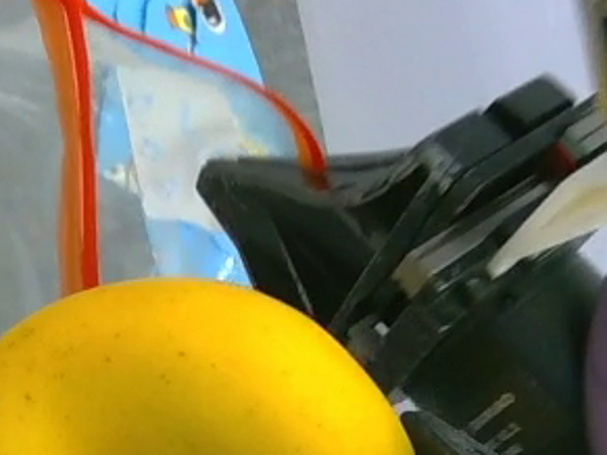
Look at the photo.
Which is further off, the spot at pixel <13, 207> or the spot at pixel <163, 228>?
spot at pixel <163, 228>
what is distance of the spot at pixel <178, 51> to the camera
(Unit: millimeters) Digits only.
618
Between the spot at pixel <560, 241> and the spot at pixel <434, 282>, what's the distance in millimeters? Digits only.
27
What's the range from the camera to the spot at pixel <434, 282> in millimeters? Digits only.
185
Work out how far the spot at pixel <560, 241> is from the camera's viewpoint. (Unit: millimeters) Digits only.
184
